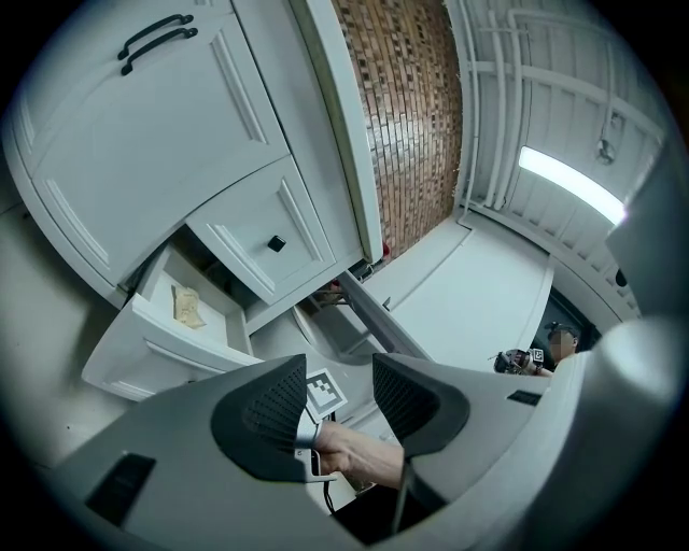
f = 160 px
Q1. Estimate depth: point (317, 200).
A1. 32.8 cm

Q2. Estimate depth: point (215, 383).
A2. 4.9 cm

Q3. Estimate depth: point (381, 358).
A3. 8.8 cm

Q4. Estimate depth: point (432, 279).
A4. 156.3 cm

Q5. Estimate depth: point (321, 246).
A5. 40.2 cm

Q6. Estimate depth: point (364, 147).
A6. 27.2 cm

